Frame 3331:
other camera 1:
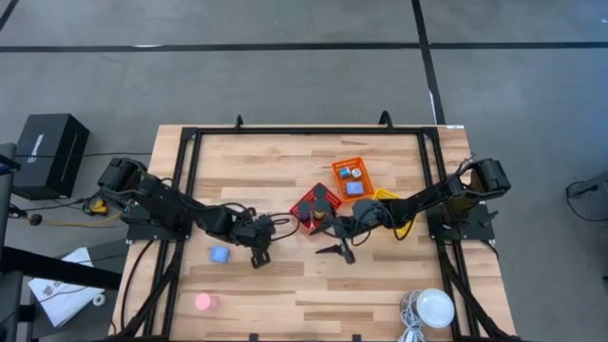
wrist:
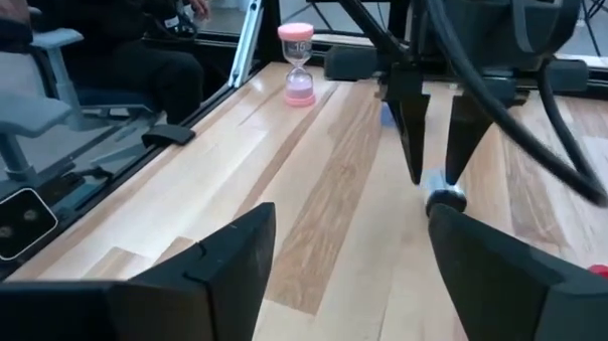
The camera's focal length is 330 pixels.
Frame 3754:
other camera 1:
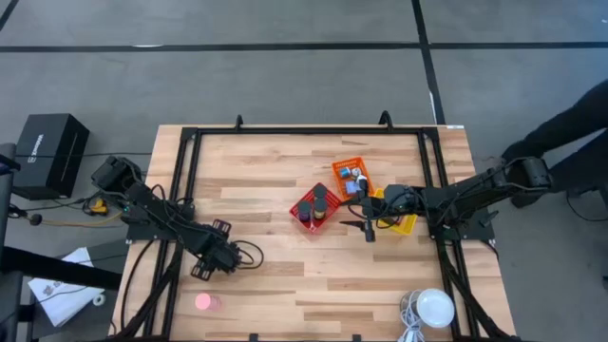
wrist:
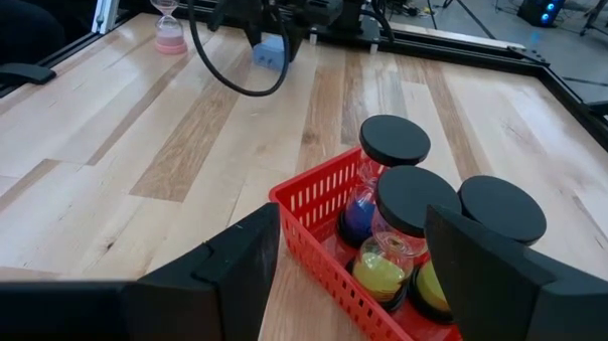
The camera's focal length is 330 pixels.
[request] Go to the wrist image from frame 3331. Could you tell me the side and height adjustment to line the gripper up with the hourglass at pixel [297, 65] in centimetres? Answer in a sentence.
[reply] The sideways and vertical offset from the gripper's axis to the hourglass at pixel [297, 65] is 4.4 centimetres to the left and 2.2 centimetres up.
